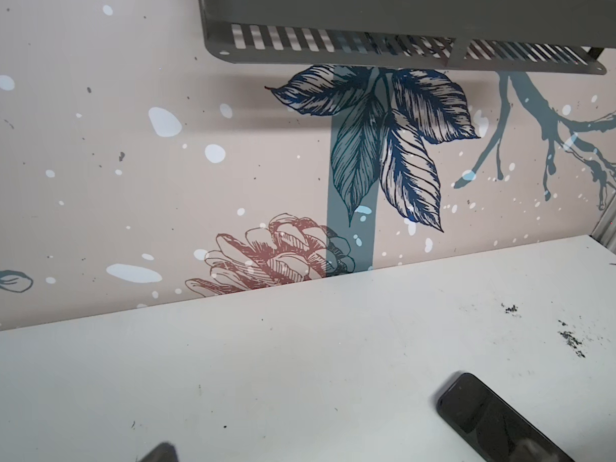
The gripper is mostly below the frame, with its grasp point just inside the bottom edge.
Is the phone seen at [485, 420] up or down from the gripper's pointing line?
down
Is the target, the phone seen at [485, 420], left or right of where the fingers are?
right
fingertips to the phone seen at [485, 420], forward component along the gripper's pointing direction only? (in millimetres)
215
